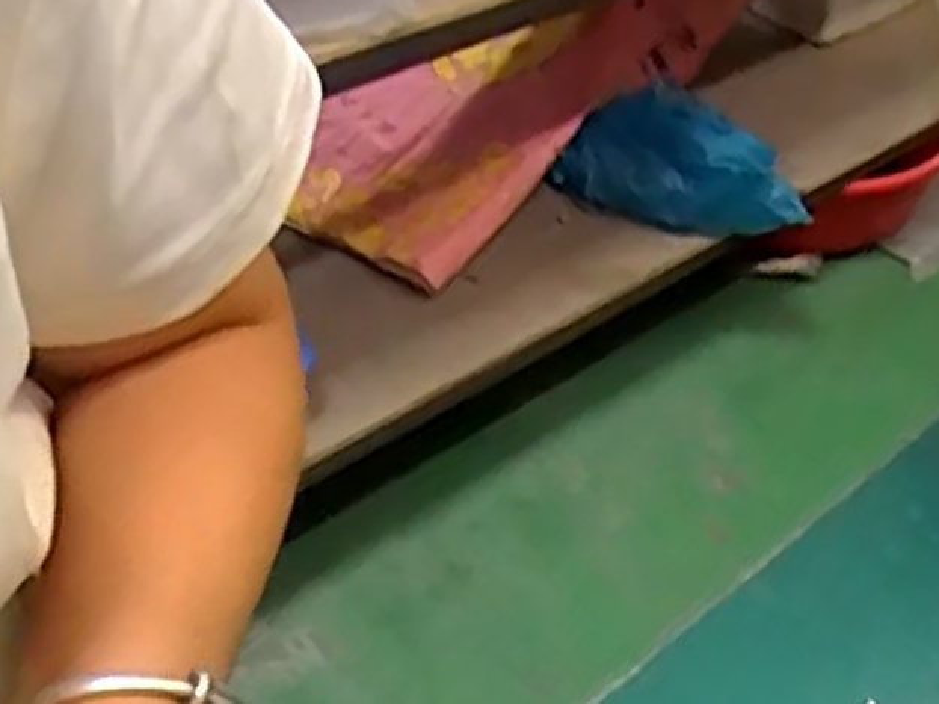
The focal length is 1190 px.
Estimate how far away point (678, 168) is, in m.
1.264
